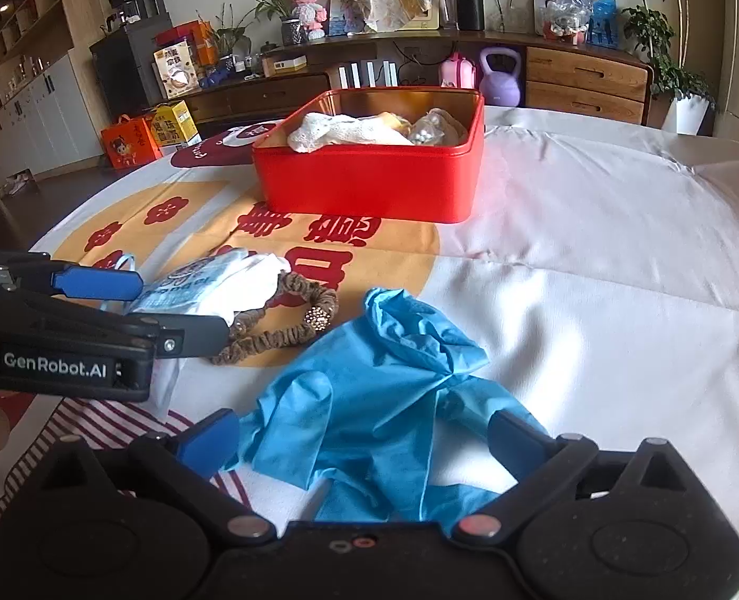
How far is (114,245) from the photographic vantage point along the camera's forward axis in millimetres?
350

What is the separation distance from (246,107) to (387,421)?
6.528 ft

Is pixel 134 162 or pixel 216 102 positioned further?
pixel 134 162

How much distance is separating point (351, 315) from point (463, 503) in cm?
12.9

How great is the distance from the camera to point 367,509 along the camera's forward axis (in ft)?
0.475

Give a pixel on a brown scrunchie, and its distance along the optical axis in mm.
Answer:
(279, 321), 235 mm

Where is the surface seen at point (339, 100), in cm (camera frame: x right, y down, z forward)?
(-3.5, -23.5, 42.1)

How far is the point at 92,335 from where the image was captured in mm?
105

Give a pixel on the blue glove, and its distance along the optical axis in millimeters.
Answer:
[374, 384], 185 millimeters

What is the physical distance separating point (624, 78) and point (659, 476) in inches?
64.22

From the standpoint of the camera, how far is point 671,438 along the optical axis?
145 mm

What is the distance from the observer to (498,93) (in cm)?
136.1

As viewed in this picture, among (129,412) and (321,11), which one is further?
(321,11)

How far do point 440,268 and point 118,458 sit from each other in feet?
0.681

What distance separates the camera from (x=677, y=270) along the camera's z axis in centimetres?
22.8

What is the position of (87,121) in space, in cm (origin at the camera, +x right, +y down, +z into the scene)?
(-203.0, -133.7, 208.3)

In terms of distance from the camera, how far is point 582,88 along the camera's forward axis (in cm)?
119.6

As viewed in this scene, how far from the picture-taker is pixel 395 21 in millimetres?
1451

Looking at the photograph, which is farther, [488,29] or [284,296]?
[488,29]
